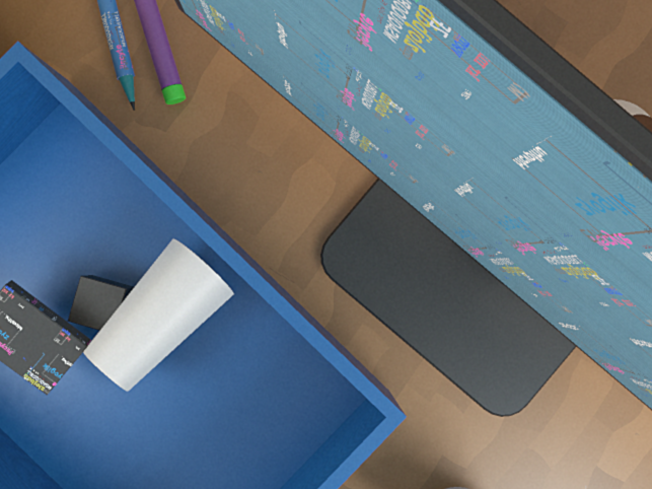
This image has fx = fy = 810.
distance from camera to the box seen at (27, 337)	60.7 cm
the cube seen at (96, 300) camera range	64.1 cm
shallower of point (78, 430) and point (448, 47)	point (448, 47)
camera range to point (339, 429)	67.1 cm
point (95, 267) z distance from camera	68.0 cm
